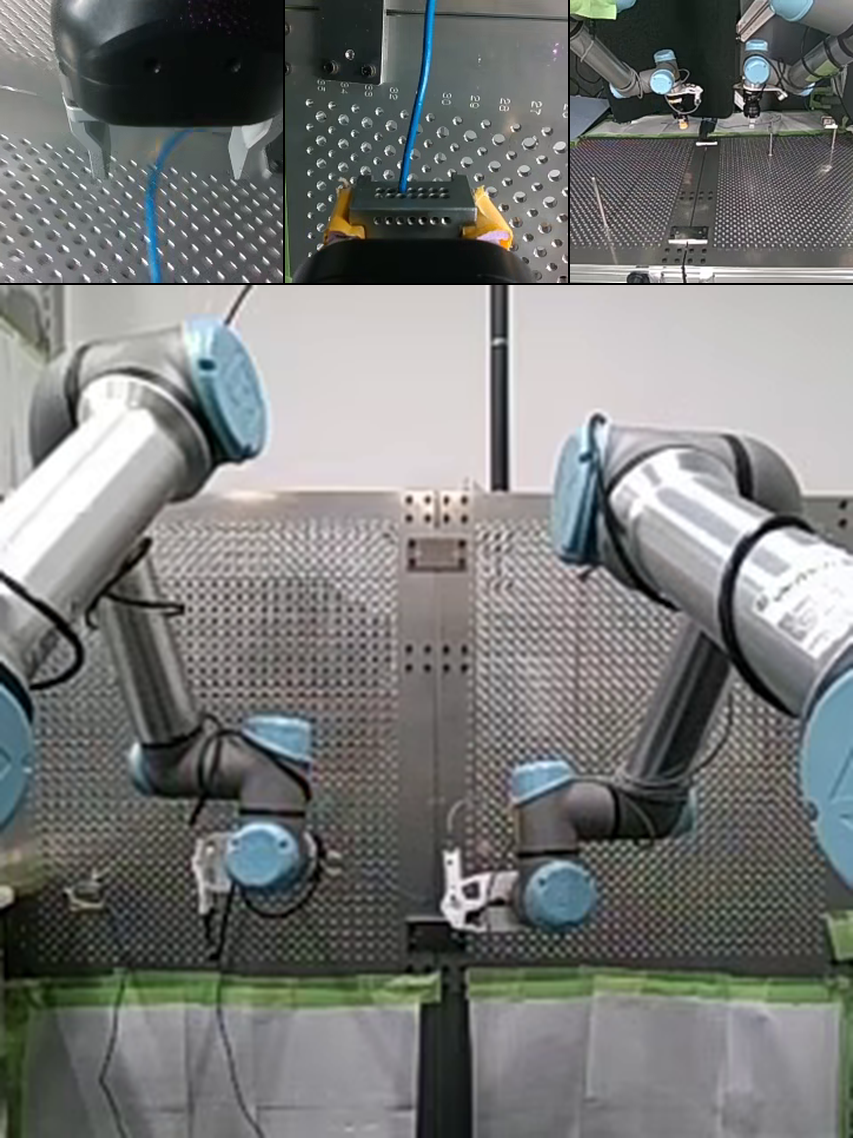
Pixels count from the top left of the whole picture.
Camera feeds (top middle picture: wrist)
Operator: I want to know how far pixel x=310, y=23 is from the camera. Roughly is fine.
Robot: 10 inches
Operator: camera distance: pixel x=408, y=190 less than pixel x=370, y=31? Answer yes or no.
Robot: yes
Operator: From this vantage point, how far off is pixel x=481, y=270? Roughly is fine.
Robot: 3 inches
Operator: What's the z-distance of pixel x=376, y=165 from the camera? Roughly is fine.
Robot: 11 inches
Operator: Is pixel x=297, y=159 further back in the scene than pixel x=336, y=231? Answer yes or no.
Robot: yes
